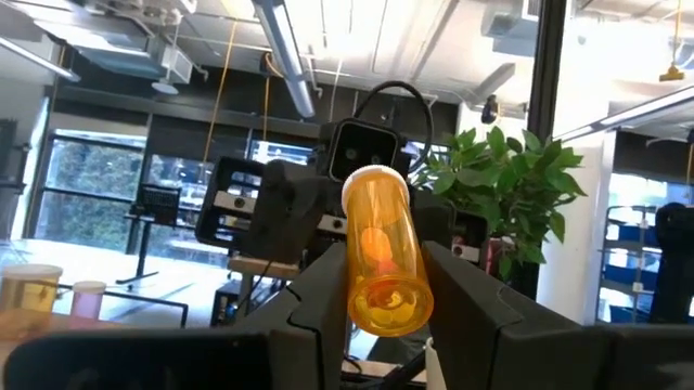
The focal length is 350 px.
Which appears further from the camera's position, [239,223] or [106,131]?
[106,131]

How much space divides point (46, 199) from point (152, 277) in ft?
5.670

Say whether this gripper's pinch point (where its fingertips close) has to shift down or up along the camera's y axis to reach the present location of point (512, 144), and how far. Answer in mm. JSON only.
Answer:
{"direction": "up", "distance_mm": 88}

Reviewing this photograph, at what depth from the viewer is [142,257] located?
12.883ft

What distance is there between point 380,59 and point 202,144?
7.900 feet

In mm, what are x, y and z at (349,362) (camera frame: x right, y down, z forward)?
(-2, 329, 701)

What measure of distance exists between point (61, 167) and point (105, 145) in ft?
1.842

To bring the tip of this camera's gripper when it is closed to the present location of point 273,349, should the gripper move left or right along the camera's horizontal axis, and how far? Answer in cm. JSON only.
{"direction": "left", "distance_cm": 1.8}

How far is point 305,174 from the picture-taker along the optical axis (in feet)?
0.671

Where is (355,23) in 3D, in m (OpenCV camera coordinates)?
(0.045, -1.740, 3.472)

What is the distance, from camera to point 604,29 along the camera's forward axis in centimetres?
281.0

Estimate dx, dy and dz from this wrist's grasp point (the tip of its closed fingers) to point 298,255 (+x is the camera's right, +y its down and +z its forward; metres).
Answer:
(-0.039, 0.012, 0.084)

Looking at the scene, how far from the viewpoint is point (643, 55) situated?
2.981 m

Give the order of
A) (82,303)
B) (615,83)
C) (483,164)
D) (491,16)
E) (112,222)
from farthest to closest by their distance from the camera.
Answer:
(112,222) → (615,83) → (491,16) → (483,164) → (82,303)

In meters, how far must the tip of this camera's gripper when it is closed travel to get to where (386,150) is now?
0.157

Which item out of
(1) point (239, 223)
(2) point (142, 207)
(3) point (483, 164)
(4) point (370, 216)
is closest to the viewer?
(4) point (370, 216)

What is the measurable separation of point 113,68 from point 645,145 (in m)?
6.615

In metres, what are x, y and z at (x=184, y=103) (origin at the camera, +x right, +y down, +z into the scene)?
(-2.095, -1.200, 4.414)

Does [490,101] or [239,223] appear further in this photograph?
[490,101]

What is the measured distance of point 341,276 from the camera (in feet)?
0.270

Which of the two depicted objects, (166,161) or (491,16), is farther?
(166,161)

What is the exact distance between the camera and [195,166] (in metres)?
4.349

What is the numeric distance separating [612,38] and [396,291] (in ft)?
12.359

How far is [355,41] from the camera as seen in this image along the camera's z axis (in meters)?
3.745

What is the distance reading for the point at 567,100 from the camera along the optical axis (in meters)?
3.765

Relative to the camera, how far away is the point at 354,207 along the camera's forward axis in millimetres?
120

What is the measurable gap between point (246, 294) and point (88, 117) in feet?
12.568
